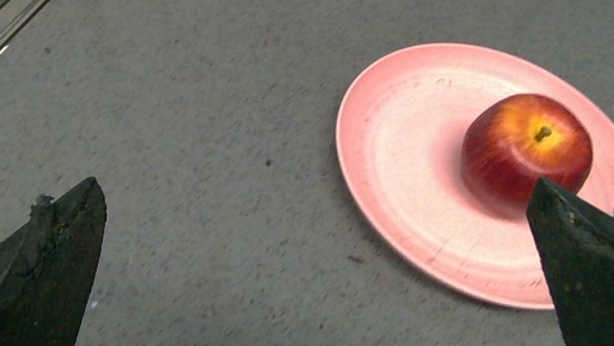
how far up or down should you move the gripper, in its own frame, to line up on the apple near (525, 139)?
Down by 4.5 in
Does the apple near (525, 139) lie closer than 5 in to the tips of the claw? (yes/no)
No
